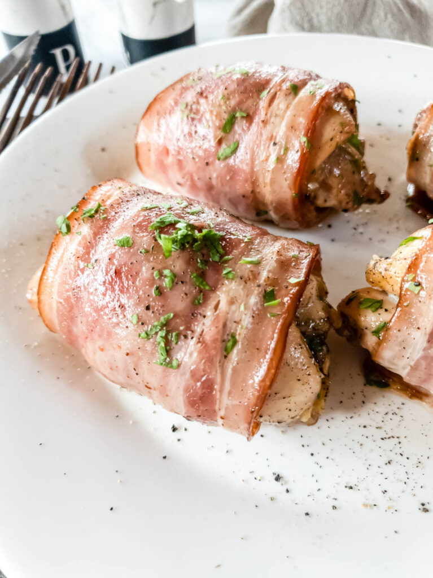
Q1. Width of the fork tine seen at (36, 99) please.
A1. 0.3 cm

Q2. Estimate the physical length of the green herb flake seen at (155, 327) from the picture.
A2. 1.2 cm

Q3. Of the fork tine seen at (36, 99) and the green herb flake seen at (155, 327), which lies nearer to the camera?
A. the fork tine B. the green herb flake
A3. B

